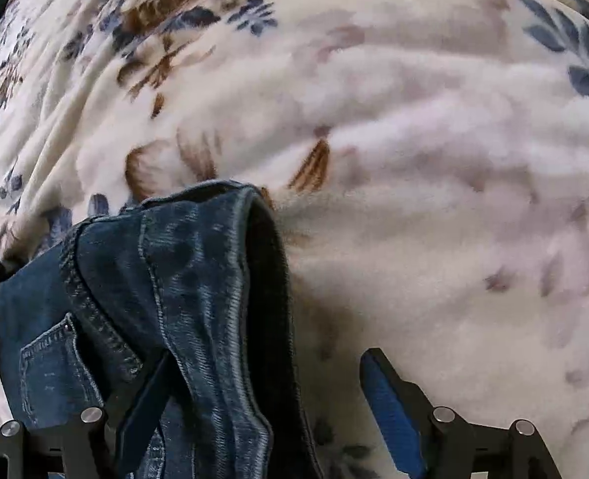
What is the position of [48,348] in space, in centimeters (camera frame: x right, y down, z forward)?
(-11.5, 4.9, 10.2)

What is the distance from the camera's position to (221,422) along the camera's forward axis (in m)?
0.077

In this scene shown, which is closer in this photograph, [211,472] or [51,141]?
[211,472]

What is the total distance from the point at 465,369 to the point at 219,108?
13.8 centimetres

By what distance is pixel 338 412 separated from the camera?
99 mm

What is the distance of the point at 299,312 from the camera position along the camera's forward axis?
0.105 metres

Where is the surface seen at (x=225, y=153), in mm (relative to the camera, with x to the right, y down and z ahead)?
(-27, -34, 117)

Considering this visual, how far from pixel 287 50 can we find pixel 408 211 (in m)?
0.082

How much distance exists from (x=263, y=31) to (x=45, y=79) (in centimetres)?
20.8

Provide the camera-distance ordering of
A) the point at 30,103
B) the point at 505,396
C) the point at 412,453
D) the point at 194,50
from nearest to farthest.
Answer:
1. the point at 412,453
2. the point at 505,396
3. the point at 194,50
4. the point at 30,103

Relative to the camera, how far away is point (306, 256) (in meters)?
0.105

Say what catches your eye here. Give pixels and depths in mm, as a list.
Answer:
- blanket [418, 183]: 95 mm
- pants [180, 332]: 83 mm

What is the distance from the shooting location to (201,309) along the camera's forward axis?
81 mm

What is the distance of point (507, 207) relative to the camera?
8.5 centimetres

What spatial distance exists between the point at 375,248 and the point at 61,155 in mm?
192

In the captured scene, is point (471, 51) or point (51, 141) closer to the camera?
point (471, 51)

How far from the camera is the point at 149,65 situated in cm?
13.4

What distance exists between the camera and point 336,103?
105 millimetres
